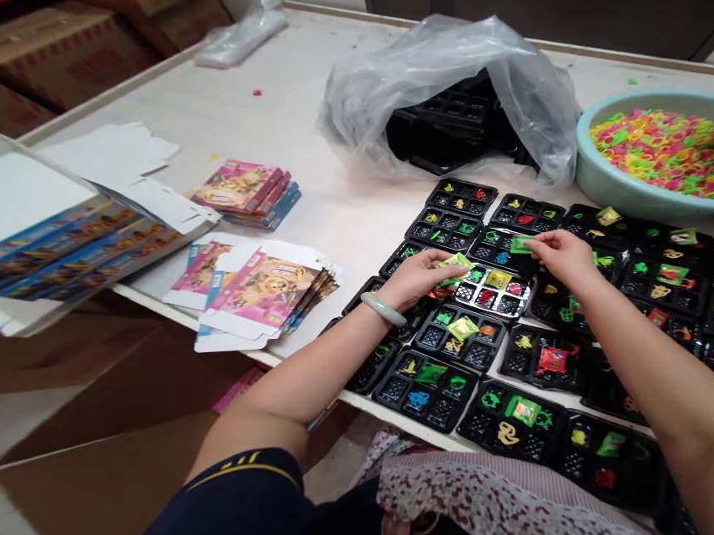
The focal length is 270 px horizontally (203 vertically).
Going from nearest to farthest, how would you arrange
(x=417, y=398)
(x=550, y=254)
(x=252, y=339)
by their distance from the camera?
(x=550, y=254) → (x=417, y=398) → (x=252, y=339)

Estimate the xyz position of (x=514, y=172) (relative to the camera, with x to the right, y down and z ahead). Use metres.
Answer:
(0.282, -0.231, 0.428)

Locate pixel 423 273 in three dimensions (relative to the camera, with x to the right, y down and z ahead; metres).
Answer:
(0.080, 0.009, 0.311)

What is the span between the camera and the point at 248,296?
44.1cm

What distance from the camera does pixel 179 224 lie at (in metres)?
0.564

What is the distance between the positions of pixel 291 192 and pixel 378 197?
6.35 inches

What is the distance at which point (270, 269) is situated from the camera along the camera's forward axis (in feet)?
1.473

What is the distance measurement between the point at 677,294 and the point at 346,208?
0.578 metres

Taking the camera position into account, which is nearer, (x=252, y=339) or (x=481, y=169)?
(x=252, y=339)

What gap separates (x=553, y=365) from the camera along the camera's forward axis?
0.293m

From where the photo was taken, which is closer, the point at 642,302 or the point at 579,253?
the point at 579,253

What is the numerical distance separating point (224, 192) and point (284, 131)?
328 mm

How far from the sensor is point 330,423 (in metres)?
0.913

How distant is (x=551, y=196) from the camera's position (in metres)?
0.420

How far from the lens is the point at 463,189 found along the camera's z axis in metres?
0.476

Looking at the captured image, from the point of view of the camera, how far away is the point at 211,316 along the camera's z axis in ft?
1.472

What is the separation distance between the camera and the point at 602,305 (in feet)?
0.762

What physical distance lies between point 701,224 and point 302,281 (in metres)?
0.658

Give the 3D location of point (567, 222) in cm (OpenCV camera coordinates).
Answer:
(35.8, -10.4, 38.3)

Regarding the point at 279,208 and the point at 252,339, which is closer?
the point at 252,339

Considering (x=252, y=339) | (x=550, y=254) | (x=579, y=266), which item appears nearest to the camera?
(x=579, y=266)

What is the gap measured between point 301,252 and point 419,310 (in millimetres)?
220

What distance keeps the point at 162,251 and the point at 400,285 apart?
1.452 ft
